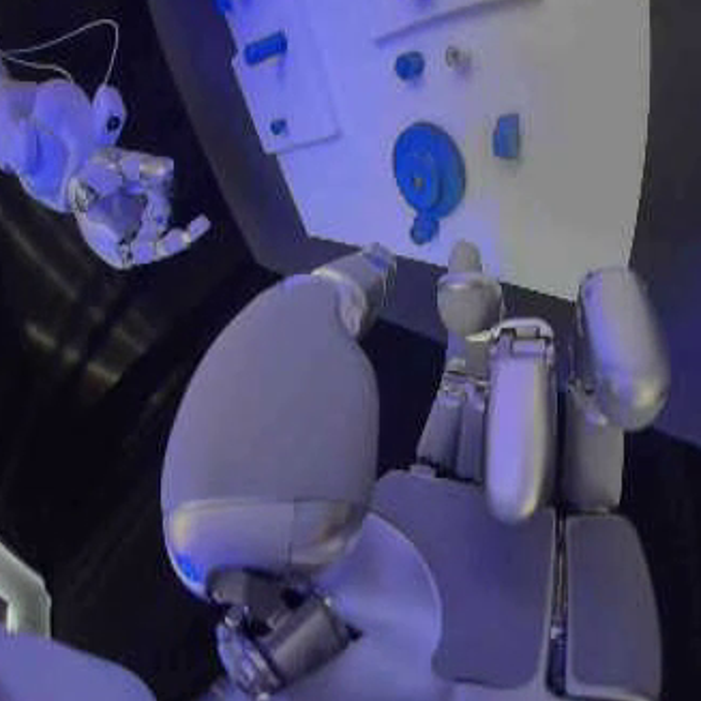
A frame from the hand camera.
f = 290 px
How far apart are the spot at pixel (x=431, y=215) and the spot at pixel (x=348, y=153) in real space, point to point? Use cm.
10.8
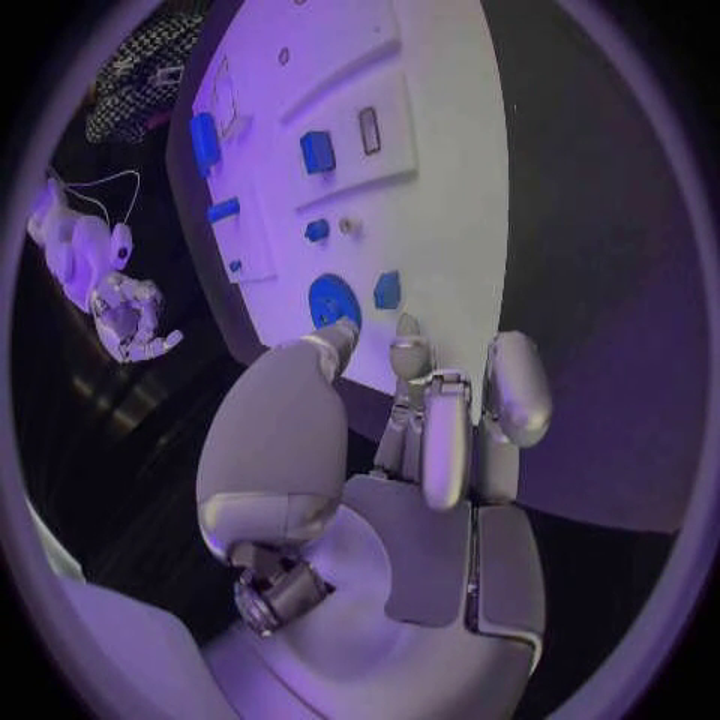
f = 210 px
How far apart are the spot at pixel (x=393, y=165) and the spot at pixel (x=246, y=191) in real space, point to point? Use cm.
18.3
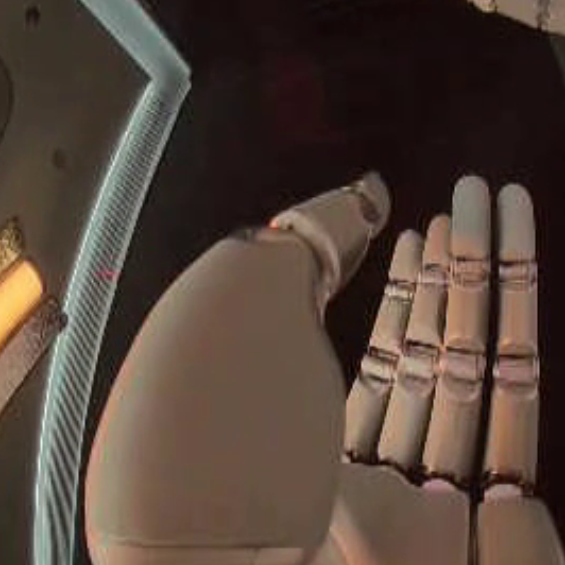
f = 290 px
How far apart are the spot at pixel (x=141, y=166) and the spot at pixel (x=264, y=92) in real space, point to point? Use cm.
77.3
